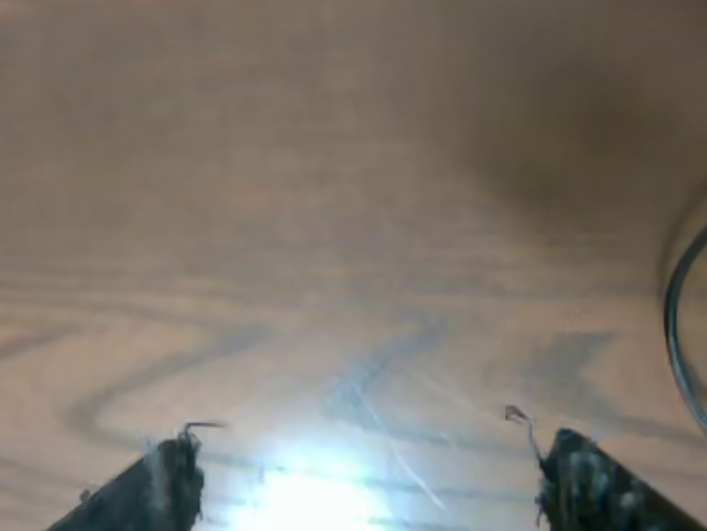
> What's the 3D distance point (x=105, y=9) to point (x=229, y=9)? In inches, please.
It comes to 2.9 in.
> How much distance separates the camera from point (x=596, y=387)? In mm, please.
253 mm from the camera.
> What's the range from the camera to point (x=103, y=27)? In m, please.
Estimated at 0.320 m.
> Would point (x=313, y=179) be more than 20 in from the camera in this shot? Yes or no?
No.
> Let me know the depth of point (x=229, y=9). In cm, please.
Approximately 30.6 cm.
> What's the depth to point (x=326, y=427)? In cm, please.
27.5 cm or so.
